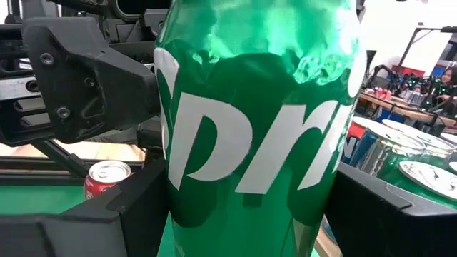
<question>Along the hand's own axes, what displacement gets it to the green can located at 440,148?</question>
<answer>right 0.205 meters, then down 0.048 meters, then forward 0.114 meters</answer>
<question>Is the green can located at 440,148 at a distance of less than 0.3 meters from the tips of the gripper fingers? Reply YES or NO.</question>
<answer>YES</answer>
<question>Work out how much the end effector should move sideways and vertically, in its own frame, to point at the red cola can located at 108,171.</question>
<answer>left 0.181 meters, then down 0.122 meters</answer>
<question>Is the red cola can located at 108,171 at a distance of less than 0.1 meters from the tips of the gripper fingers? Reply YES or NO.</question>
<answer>NO</answer>
